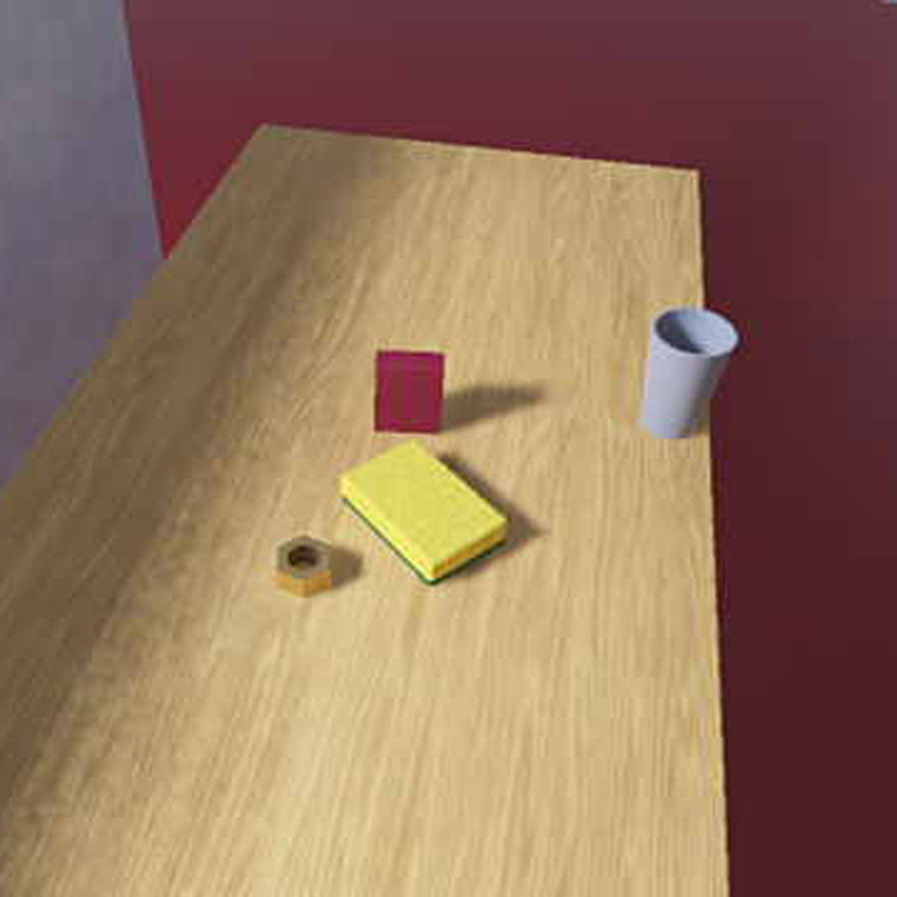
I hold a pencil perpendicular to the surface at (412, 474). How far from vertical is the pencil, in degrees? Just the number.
0
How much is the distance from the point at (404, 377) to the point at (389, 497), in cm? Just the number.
10.8
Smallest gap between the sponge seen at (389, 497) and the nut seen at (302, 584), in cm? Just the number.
4.4
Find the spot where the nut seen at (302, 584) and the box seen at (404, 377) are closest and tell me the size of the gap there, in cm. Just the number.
14.6
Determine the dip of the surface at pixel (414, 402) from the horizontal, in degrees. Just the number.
90
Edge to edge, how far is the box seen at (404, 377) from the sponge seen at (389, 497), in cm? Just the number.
3.4
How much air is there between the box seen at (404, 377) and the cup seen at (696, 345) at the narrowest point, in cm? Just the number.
16.7
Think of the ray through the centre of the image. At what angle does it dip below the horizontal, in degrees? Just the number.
43
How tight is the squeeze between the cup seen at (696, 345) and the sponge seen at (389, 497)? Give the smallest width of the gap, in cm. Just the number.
18.3
